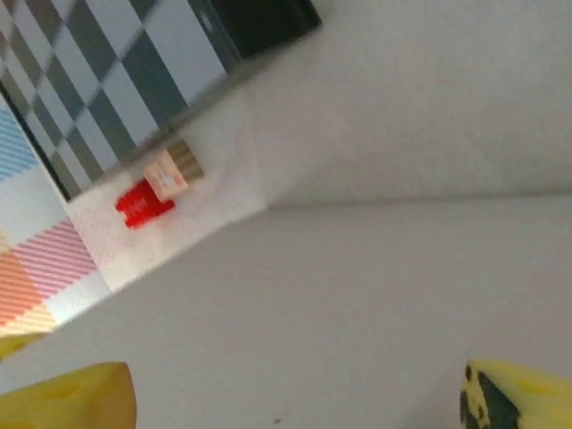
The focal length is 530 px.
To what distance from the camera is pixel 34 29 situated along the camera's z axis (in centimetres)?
32.9

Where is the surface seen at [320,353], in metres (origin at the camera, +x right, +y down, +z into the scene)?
(0.009, 0.037, 0.140)

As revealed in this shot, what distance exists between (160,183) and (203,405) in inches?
10.10

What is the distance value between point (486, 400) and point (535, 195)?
0.115 metres

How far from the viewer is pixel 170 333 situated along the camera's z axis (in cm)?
19.1

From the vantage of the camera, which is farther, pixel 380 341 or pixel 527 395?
pixel 380 341

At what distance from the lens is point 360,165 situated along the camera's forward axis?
0.235 metres

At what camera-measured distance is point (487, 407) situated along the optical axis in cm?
8.3

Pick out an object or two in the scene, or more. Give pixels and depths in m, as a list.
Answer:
- white panel (400,323): 0.139 m

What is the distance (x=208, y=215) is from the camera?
378 mm

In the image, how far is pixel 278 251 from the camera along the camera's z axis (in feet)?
0.755

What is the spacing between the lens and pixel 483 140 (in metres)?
0.182

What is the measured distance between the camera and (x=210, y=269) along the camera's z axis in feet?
0.792

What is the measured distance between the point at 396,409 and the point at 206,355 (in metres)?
0.072

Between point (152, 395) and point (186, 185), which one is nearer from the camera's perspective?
point (152, 395)

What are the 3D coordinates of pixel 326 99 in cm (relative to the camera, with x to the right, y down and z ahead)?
(1.8, -5.1, 23.0)

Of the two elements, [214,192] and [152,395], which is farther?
[214,192]

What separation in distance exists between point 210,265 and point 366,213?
77 millimetres
